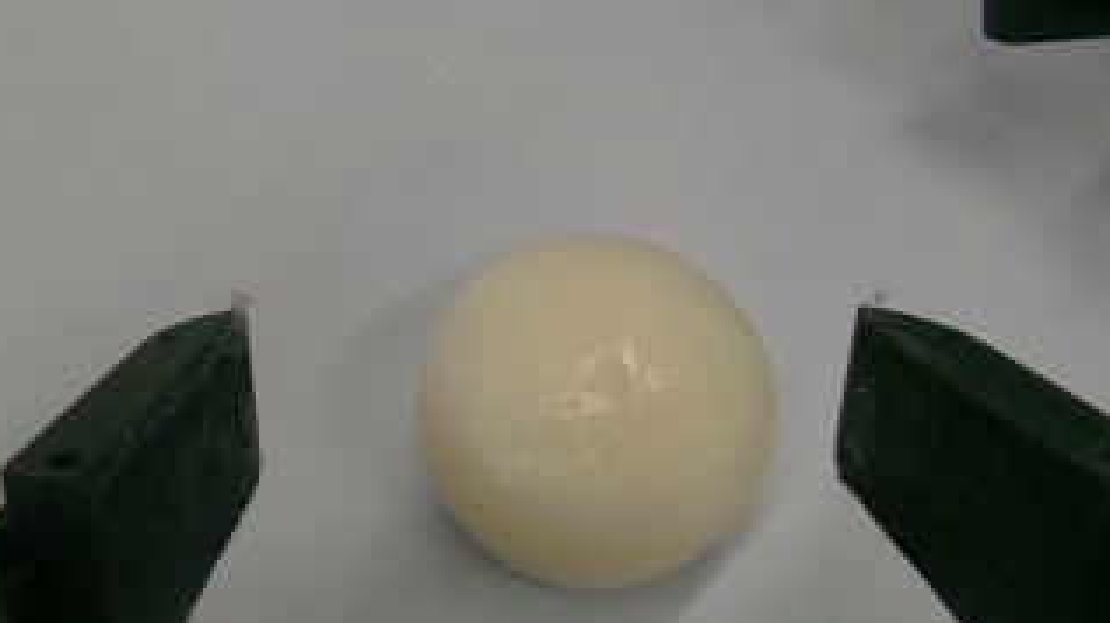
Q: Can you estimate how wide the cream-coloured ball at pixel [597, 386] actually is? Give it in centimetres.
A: 6.4 cm
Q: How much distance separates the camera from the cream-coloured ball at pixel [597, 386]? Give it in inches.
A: 5.2 in
